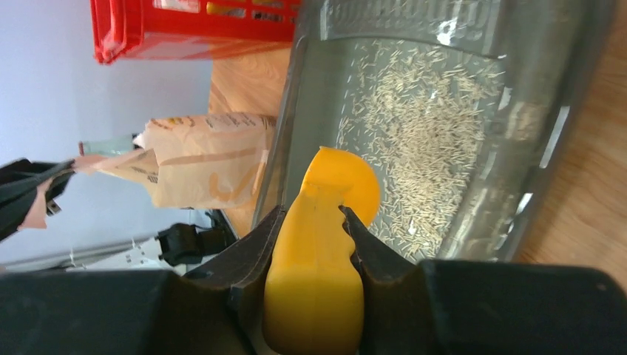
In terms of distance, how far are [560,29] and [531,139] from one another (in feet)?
0.17

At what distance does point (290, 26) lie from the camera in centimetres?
37.1

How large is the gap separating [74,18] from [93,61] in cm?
8.7

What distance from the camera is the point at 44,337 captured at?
0.098 ft

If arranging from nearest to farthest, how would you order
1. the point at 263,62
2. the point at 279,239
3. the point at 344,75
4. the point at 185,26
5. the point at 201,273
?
the point at 201,273 → the point at 279,239 → the point at 185,26 → the point at 344,75 → the point at 263,62

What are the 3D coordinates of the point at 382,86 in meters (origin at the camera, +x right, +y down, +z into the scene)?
(0.077, -0.095, 0.336)

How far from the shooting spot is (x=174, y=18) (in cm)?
29.0

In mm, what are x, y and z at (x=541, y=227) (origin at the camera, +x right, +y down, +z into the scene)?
(169, 38, 229)

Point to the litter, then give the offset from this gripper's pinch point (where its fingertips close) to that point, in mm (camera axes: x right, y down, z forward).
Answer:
(421, 140), offset (112, -51, 152)

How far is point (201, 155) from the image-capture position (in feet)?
1.23

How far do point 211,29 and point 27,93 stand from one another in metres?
0.61

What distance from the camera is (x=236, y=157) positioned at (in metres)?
0.40

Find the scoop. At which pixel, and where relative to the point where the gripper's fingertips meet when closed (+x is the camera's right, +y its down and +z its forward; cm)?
(325, 244), offset (1.0, 0.2, -5.8)

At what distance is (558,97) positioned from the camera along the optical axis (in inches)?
6.27

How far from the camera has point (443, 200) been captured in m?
0.29

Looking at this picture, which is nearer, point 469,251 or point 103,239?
point 469,251

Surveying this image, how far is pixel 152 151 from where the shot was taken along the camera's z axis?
0.36 metres

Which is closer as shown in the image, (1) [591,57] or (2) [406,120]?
(1) [591,57]

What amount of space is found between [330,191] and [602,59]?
0.630 ft
